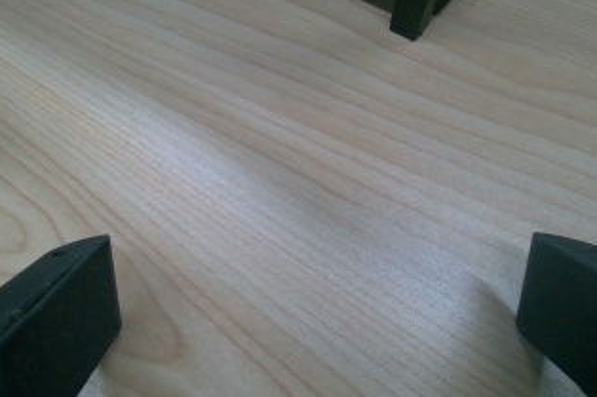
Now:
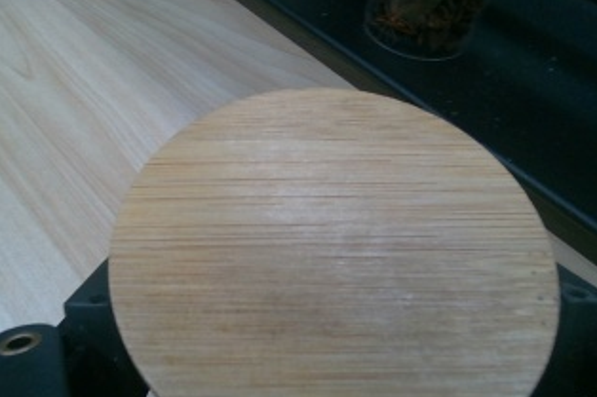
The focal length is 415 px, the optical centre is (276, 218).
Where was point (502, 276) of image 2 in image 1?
out of view
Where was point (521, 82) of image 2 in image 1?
out of view
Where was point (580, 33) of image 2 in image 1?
out of view
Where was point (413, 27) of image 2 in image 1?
out of view
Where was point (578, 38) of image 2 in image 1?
out of view
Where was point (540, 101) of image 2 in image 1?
out of view
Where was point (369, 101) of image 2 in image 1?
out of view
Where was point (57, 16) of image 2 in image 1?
out of view
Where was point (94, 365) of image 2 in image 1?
on the gripper
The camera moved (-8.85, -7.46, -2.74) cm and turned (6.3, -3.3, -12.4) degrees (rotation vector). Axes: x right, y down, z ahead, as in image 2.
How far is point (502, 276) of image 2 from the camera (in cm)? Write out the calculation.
Match in image 1: out of view, so can't triangulate
Depth by eye ≈ 5.6 cm
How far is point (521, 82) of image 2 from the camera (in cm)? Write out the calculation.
Match in image 1: out of view, so can't triangulate
Depth by eye ≈ 22.7 cm
